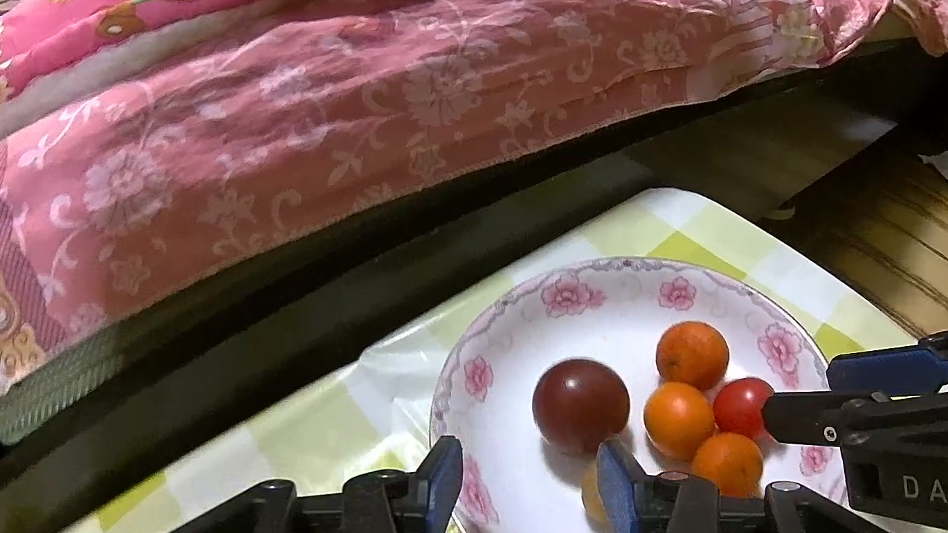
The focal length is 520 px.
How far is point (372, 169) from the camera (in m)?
0.24
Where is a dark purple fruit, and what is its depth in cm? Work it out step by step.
Pixel: (580, 400)
Edge pixels: (543, 436), (615, 373)
Apparent size = √((615 − 543)² + (436 − 373)²) = 96 px
True size ≈ 3.9 cm
Depth = focal length × true size / apparent size = 520 × 3.9 / 96 = 21.1 cm
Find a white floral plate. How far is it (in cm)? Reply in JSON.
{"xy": [607, 309], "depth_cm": 26.6}
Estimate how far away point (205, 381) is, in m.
0.22
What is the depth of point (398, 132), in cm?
23.4
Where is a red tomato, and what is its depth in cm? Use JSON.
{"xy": [737, 406], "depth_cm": 20.5}
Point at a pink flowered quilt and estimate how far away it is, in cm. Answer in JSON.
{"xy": [265, 66], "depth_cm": 19.4}
